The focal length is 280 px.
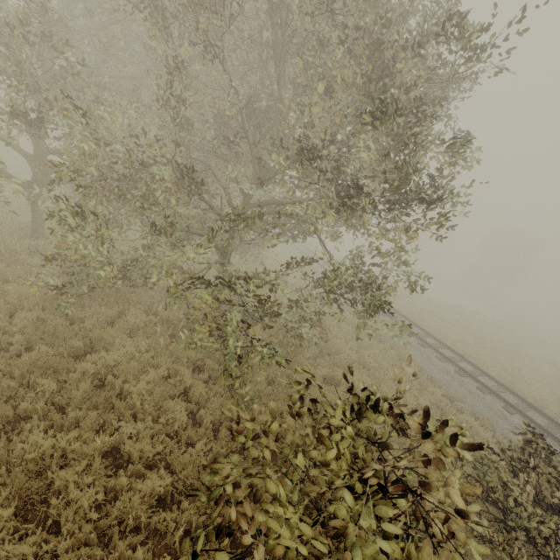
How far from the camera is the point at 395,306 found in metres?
20.2

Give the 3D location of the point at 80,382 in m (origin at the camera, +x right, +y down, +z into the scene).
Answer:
(-4.13, 2.12, 5.78)

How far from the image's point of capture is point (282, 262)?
1998cm

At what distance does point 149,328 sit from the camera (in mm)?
8328

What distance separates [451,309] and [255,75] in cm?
2496

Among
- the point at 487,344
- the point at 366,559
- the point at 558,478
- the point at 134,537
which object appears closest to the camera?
the point at 366,559

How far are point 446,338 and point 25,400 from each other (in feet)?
60.9

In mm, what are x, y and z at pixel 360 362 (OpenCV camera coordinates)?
(3175, 3244, 10984)

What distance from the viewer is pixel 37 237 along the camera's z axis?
1031cm

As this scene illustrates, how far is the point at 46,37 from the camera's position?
20.3 feet

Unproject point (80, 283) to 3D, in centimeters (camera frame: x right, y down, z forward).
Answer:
(-467, 7, 657)

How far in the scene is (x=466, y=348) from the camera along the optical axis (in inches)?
645

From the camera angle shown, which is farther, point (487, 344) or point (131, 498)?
point (487, 344)

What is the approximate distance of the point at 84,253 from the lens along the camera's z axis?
4914 mm

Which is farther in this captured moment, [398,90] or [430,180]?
[430,180]

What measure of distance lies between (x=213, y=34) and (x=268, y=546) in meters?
10.0

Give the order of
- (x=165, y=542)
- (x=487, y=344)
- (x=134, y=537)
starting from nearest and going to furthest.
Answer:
(x=134, y=537)
(x=165, y=542)
(x=487, y=344)

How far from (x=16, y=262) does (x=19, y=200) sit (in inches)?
291

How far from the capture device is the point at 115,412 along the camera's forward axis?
551 cm

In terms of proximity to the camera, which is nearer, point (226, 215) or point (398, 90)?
point (398, 90)

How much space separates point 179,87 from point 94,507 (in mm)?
9903

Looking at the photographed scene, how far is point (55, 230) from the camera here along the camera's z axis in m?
5.20

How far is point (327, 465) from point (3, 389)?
21.1 ft
